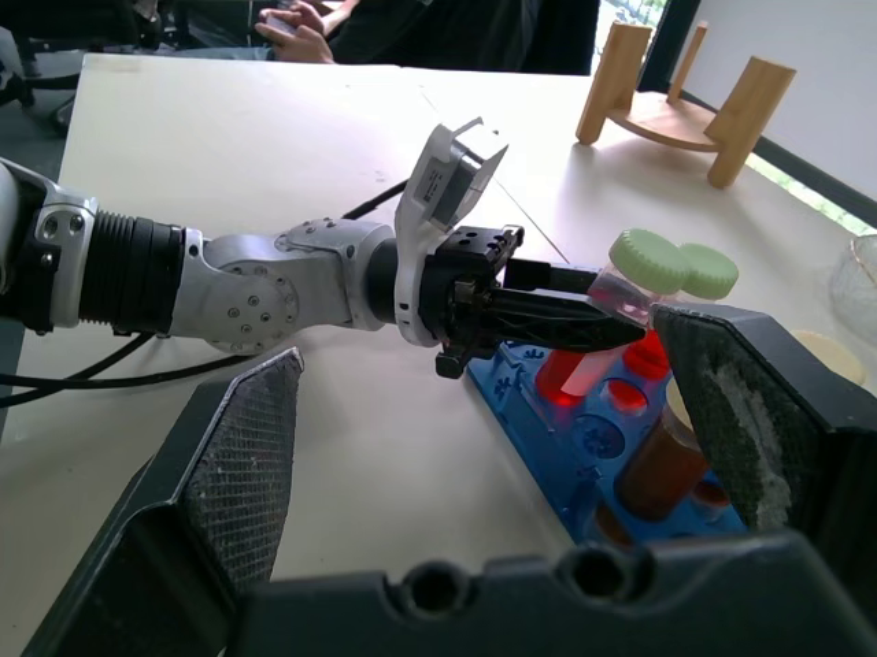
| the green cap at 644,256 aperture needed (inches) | 1.3 |
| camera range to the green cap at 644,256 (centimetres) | 22.6 |
